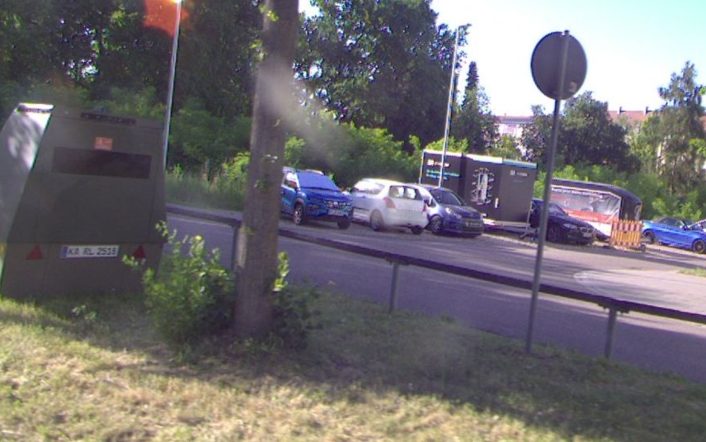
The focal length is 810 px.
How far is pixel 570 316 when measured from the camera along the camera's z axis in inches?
435

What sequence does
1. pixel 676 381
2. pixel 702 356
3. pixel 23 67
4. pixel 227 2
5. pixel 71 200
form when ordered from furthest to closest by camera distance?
pixel 23 67
pixel 227 2
pixel 702 356
pixel 71 200
pixel 676 381

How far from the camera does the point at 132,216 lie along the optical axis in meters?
8.02

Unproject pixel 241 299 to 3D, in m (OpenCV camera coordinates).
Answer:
(-0.81, 0.56, 6.31)

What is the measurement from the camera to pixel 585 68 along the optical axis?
286 inches

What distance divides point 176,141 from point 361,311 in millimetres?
33430

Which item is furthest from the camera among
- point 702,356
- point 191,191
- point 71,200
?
point 191,191

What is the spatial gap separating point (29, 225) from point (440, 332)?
3735mm

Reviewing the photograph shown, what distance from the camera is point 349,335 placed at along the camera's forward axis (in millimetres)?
7296

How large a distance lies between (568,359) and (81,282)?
4509 mm

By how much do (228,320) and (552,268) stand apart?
14352 mm

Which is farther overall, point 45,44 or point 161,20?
point 45,44

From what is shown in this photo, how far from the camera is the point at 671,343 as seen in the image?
9595 mm

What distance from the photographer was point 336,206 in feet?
75.4

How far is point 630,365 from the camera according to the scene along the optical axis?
733 centimetres

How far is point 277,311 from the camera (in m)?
6.44

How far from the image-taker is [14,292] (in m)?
7.61

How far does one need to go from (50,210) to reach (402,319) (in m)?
3.42

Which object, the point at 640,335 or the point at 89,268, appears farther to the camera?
the point at 640,335

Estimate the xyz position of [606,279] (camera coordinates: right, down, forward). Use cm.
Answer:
(560, 125, 1733)

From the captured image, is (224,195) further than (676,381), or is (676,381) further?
(224,195)

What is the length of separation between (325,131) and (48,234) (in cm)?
3789

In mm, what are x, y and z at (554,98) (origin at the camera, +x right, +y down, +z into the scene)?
(1839, -1070, 7196)
